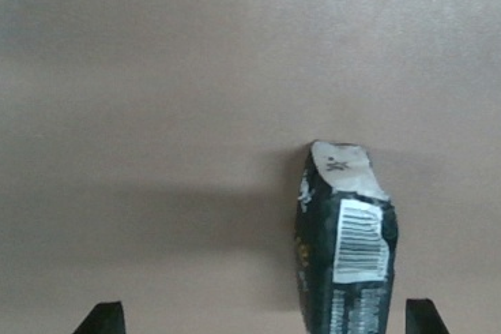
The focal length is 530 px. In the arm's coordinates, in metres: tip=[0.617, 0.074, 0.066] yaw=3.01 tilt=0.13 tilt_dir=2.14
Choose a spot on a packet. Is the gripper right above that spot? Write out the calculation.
Packet: at (345, 270)
Going straight down, the gripper lands at: (260, 228)
Error right in the image ≈ 0.028 m
Error up in the image ≈ 0.005 m (measured in the arm's xy plane; from this camera angle, the point appears below the landing spot)
Image right, in the arm's axes = (cos(yaw), sin(yaw)) = (cos(3.01), sin(3.01)) = (-0.991, 0.131)
Image up, in the arm's axes = (-sin(yaw), cos(yaw)) = (-0.131, -0.991)
Move = error right × image right + error up × image up = 0.028 × (-0.991, 0.131) + 0.005 × (-0.131, -0.991) = (-0.028, -0.001) m
Target = tip + move = (0.617, 0.074) + (-0.028, -0.001) = (0.589, 0.073) m
Length of the move = √((-0.028)² + (-0.001)²) = 0.028 m
Lined up (within 0.02 m)? 0.028 ≥ 0.02, so no
